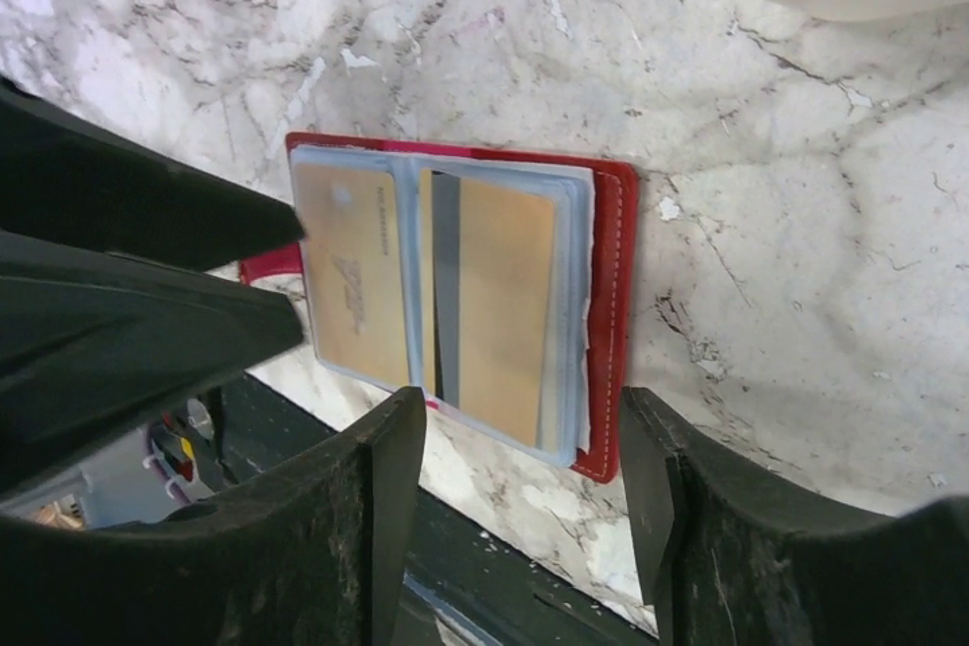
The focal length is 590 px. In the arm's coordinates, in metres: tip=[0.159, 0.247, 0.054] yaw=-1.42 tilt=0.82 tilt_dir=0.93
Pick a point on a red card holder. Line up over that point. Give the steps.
Red card holder: at (614, 175)
Where the gripper would land: (591, 359)
Error right in the picture: about 0.005 m
Error up in the picture: about 0.053 m
Picture right, in the arm's axes = (cos(yaw), sin(yaw)) = (cos(-1.42), sin(-1.42)) = (0.150, -0.989)
Picture up, in the arm's axes = (-sin(yaw), cos(yaw)) = (0.989, 0.150)
Move = error right * picture right + error up * picture up = 0.005 * (0.150, -0.989) + 0.053 * (0.989, 0.150) = (0.053, 0.003) m
New position = tip + move = (0.159, 0.247) + (0.053, 0.003) = (0.212, 0.250) m
Length of the move = sqrt(0.053^2 + 0.003^2) = 0.053 m
Already lined up (within 0.02 m)? 0.053 >= 0.02, so no
